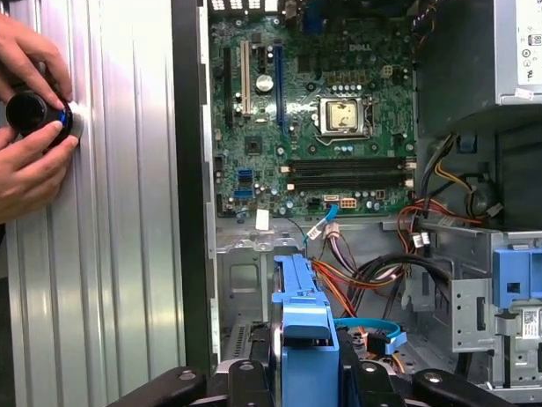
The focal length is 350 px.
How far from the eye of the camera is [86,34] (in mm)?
436

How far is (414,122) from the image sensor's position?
42.7cm

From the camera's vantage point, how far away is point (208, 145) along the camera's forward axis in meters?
0.273

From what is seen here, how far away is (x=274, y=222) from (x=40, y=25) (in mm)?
380

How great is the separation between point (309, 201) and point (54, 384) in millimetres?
396

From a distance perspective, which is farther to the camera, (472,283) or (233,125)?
(233,125)

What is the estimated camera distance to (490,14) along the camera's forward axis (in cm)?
28.4

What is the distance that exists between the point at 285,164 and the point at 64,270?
1.011ft

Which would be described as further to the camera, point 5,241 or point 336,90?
point 5,241

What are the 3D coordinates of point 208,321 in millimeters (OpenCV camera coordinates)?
(-48, 91, 268)

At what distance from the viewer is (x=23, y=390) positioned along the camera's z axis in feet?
1.425

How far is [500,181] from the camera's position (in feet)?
1.386

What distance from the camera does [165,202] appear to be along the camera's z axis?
43.8 centimetres

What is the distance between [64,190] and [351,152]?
0.359 metres

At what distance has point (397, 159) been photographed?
1.362 feet

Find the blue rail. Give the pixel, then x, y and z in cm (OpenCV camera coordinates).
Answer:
(304,324), at (1.2, 4.2, 12.1)

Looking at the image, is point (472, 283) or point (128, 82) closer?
point (472, 283)

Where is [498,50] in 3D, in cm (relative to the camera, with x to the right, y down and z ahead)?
(18.5, -12.4, 28.1)
